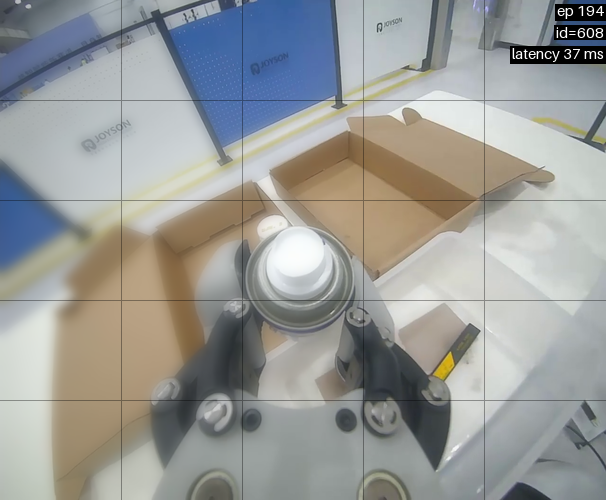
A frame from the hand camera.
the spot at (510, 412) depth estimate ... 233 mm
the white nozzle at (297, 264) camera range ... 93 mm
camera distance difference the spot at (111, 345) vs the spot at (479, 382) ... 73 mm
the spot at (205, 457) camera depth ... 52 mm
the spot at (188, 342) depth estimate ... 303 mm
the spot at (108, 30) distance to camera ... 1411 mm
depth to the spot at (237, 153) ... 2297 mm
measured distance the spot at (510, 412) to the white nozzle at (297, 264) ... 327 mm
